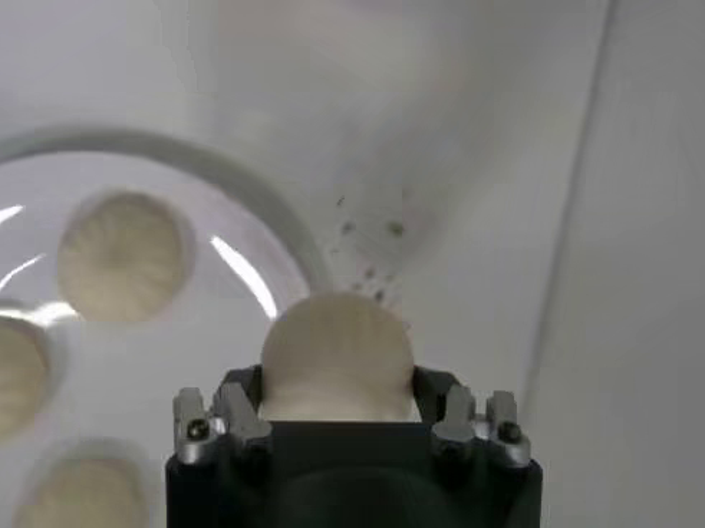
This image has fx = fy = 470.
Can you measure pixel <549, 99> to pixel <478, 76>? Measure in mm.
69 mm
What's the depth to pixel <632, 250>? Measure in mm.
361 mm
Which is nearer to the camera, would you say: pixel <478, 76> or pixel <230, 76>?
Pixel <230, 76>
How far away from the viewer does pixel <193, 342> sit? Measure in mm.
335 mm
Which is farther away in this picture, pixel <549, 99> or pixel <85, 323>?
Pixel <549, 99>
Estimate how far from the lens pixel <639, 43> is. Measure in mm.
398 mm
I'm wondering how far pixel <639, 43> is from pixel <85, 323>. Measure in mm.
480 mm
